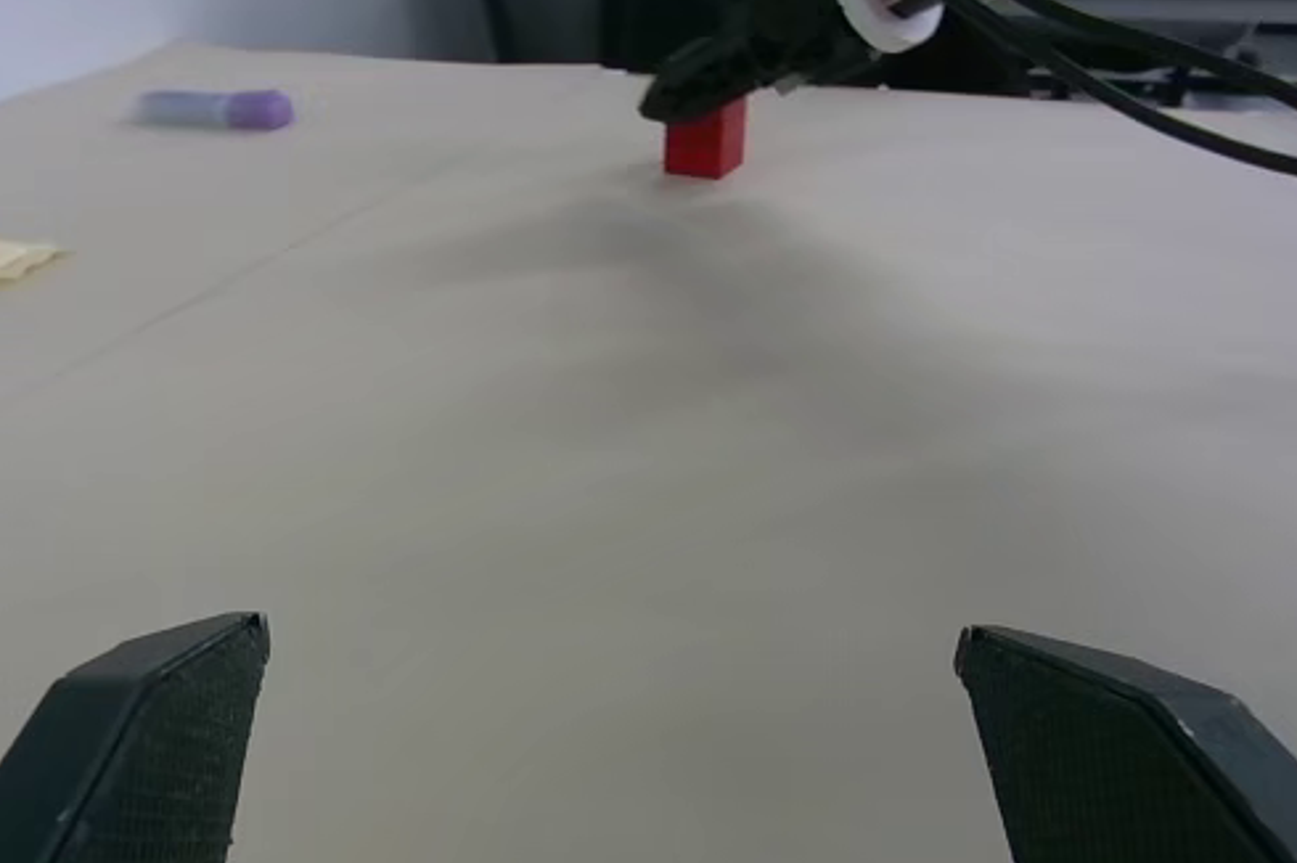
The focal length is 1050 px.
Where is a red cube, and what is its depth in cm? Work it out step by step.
Pixel: (702, 138)
Opposite edges: (665, 138), (745, 138)
Apparent size = 745 - 665 = 80 px
Physical size: about 4.1 cm
Distance from the camera = focal length * physical size / apparent size = 1050 * 4.1 / 80 = 53.8 cm
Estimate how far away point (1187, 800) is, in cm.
6.9
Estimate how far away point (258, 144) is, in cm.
68.6
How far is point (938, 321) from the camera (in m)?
0.384
